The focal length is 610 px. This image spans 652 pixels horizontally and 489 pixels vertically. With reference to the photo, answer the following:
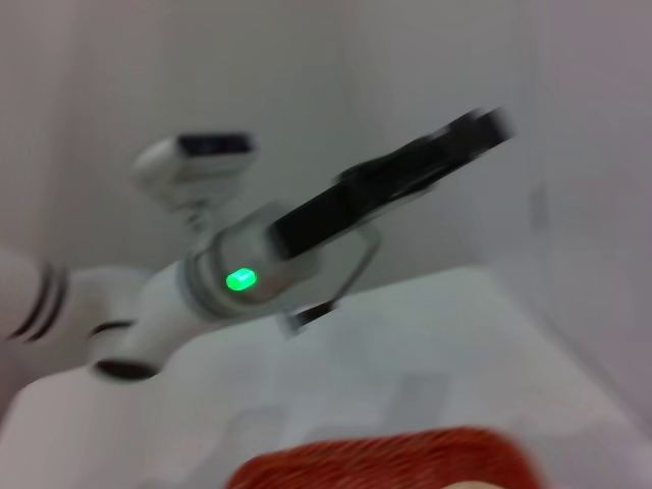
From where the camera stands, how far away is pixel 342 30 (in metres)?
0.79

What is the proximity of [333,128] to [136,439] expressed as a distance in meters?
0.46

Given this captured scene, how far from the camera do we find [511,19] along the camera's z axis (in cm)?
56.9

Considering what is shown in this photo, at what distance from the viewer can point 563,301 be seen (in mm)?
644

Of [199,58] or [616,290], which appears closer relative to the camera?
[616,290]

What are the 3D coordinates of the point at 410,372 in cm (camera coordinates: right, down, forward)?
(8.2, 13.5, 65.8)

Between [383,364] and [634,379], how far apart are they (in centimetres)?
24.7

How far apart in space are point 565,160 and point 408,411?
27.9cm

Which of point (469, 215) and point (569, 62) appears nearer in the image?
point (569, 62)

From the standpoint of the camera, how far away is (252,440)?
608mm

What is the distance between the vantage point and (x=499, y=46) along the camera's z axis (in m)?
0.60

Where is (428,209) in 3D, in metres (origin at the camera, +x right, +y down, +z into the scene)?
(0.134, -0.052, 0.867)

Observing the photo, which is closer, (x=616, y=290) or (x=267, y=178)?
(x=616, y=290)

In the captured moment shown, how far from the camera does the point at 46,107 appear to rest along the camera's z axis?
778 mm

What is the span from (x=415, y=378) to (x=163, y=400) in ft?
0.91

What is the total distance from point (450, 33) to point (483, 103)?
0.09m

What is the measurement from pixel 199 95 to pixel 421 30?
0.957 ft

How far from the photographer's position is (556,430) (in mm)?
547

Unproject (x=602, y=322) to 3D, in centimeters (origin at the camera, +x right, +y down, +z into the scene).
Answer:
(25.4, 7.2, 58.6)

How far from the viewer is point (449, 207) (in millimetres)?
853

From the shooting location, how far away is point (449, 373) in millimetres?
644
